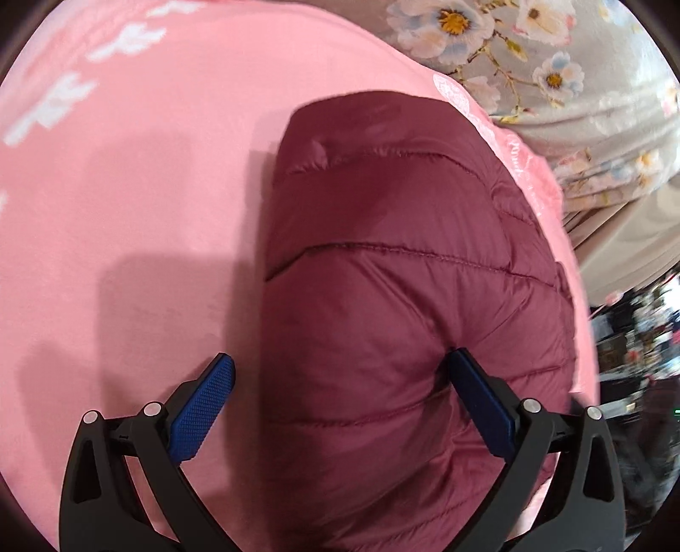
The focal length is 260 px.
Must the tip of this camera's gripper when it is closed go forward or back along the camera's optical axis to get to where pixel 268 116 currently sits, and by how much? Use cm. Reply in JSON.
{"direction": "forward", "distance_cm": 6.5}

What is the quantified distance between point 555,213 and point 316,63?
78.5 centimetres

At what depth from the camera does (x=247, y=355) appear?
0.12 m

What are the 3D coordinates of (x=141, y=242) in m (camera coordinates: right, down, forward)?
(-0.110, -0.019, 0.114)

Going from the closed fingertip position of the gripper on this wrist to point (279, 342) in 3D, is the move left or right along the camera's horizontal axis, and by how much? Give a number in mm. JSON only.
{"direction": "left", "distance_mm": 22}

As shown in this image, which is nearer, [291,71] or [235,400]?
[235,400]

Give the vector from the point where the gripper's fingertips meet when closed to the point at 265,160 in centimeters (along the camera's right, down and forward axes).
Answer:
(-5.4, -12.0, 4.3)

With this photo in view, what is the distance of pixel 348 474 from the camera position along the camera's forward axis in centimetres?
6.8

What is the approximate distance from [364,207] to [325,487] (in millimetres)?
102

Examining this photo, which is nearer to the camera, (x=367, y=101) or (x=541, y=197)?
(x=367, y=101)

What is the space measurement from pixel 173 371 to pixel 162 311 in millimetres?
31

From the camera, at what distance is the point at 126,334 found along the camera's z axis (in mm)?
96

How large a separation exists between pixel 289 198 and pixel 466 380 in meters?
0.11

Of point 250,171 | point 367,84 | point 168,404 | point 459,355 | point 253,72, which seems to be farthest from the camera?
point 367,84

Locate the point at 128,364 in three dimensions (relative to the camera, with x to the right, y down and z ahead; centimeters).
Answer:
(-10.3, 4.3, 9.2)

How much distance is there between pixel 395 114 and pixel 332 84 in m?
0.21

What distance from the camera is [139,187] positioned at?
122 millimetres

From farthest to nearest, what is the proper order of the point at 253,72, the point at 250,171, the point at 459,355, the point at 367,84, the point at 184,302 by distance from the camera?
the point at 367,84
the point at 253,72
the point at 250,171
the point at 184,302
the point at 459,355

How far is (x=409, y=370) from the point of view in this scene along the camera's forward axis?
8.6 centimetres

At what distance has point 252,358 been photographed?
124 mm

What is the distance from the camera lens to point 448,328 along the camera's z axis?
9.8 cm

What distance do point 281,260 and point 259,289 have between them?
39 mm

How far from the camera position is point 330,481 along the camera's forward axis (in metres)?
0.07

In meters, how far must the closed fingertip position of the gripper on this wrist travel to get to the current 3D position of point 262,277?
0.06

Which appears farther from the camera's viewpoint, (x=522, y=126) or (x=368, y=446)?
(x=522, y=126)

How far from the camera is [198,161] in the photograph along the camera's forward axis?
0.15 meters

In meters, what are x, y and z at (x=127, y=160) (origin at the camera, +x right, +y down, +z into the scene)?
(-0.145, -0.079, 0.122)
